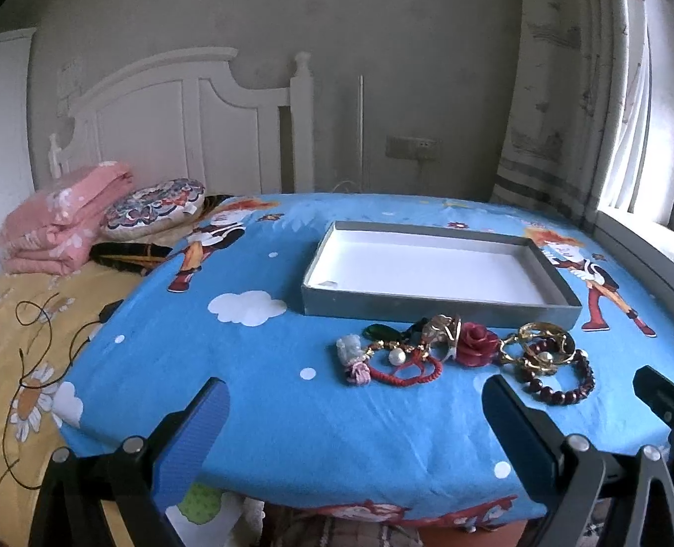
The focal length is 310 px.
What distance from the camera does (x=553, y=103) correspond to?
594 mm

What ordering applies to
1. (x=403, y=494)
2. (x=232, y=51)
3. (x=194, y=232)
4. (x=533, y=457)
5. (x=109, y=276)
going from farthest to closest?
1. (x=232, y=51)
2. (x=109, y=276)
3. (x=194, y=232)
4. (x=403, y=494)
5. (x=533, y=457)

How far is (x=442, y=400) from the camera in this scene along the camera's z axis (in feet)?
0.674

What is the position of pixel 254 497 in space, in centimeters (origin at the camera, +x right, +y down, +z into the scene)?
(-6.0, 15.3, 16.4)

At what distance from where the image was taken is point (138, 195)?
2.772 feet

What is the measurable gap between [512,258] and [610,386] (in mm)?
243

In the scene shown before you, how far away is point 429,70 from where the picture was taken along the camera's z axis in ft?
2.838

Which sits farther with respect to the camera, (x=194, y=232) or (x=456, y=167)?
(x=456, y=167)

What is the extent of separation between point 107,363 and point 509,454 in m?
0.333

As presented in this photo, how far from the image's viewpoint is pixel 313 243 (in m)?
0.444

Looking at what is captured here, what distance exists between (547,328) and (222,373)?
0.306 m

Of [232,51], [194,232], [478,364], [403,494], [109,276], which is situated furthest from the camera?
[232,51]

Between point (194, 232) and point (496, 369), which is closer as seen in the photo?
point (496, 369)

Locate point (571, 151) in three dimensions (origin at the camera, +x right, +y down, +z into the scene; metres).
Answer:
(0.615, -0.343, 0.592)

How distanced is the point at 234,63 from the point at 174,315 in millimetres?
1047

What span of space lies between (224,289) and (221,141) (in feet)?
3.030

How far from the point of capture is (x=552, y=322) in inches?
10.12

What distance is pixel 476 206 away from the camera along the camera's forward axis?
611mm

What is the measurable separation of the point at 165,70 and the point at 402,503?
1424 mm

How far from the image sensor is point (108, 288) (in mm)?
670

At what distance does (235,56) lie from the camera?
34.88 inches

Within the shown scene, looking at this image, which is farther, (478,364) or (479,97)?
(479,97)

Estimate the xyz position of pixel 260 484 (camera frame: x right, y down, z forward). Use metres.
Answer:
(-0.052, 0.133, 0.157)
